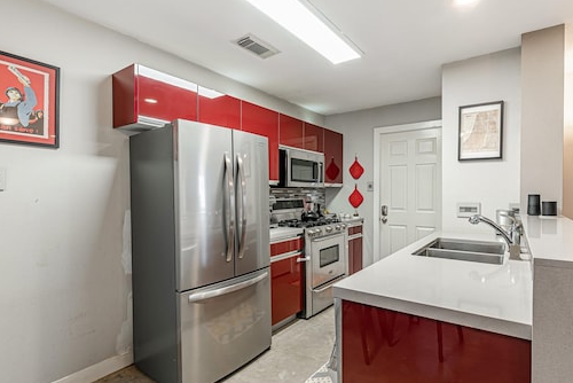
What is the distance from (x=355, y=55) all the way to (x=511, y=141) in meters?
1.50

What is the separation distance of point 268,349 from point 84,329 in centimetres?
132

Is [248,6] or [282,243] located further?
[282,243]

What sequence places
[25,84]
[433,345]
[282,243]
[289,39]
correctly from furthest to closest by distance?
1. [282,243]
2. [289,39]
3. [25,84]
4. [433,345]

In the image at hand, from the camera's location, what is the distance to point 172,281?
1982 mm

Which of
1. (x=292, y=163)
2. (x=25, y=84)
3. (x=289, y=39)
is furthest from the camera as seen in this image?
(x=292, y=163)

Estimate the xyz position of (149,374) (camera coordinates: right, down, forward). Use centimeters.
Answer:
(-93, 126, 219)

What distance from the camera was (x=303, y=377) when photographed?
211 cm

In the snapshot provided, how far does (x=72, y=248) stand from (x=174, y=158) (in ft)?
3.03

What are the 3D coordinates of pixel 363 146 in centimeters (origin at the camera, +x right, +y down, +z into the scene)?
(113, -65, 429)

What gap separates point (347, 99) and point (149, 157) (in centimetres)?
259

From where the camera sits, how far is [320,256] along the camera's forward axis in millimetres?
3251

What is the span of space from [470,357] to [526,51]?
7.74ft

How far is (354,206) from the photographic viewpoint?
4330mm

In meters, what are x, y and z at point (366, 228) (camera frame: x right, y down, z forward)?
(1.14, 0.52, 4.21)

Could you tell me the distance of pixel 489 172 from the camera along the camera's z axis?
2.51 metres

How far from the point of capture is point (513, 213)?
196cm

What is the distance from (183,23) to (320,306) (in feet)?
9.40

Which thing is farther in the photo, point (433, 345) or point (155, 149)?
point (155, 149)

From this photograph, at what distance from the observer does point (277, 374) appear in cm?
218

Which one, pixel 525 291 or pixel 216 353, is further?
pixel 216 353

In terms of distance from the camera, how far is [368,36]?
2.26 meters

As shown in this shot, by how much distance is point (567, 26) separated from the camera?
205 cm
